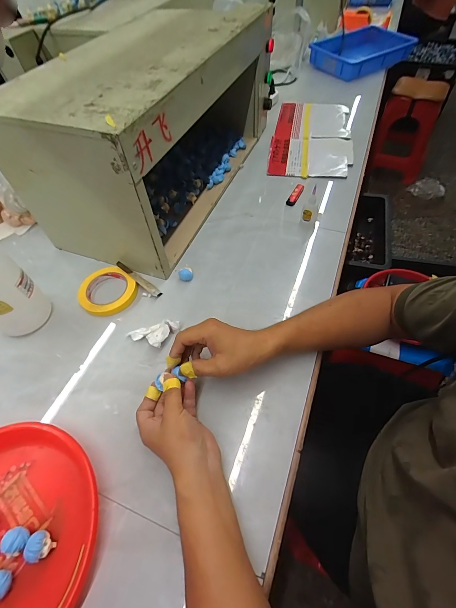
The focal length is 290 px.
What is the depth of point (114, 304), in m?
0.55
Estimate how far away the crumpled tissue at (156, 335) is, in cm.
50.6
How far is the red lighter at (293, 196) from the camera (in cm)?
71.8
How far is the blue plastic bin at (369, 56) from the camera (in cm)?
117.8
